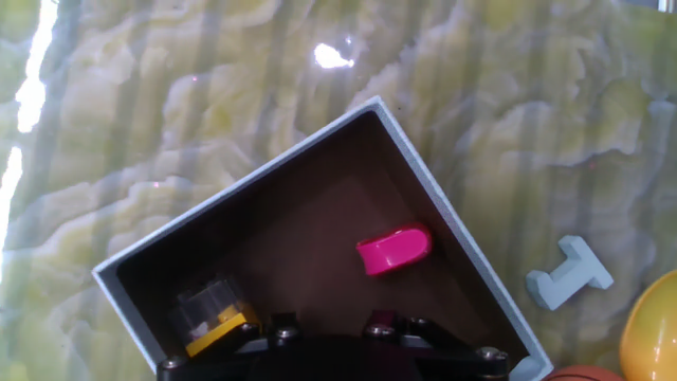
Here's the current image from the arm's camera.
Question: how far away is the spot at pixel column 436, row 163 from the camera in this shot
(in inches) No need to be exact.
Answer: Looks like 11 in.

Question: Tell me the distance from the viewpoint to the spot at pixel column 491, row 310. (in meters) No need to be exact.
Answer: It's about 0.26 m away.

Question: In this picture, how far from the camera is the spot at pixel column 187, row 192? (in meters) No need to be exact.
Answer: About 0.28 m from the camera.

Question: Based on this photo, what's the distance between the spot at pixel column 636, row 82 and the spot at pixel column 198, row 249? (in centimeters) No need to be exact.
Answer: It comes to 29 cm.

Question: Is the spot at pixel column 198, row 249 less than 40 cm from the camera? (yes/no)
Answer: yes

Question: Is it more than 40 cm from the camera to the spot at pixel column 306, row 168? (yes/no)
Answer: no

